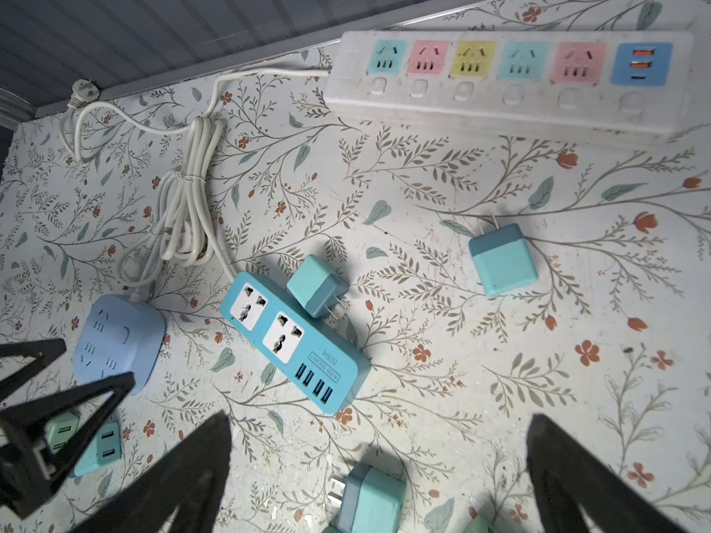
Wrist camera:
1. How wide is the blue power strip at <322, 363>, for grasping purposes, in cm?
Width-wise, the blue power strip at <322, 363> comes in at 5.3 cm.
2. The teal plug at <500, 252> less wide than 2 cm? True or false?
False.
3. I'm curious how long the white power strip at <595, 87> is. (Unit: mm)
The longest visible dimension of the white power strip at <595, 87> is 296 mm.
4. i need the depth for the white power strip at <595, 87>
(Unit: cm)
The range from the camera to the white power strip at <595, 87> is 23.2 cm.
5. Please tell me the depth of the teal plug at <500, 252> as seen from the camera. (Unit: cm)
The teal plug at <500, 252> sits 23.5 cm from the camera.
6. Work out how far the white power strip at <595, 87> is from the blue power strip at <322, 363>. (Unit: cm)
Between the white power strip at <595, 87> and the blue power strip at <322, 363>, the distance is 30.4 cm.
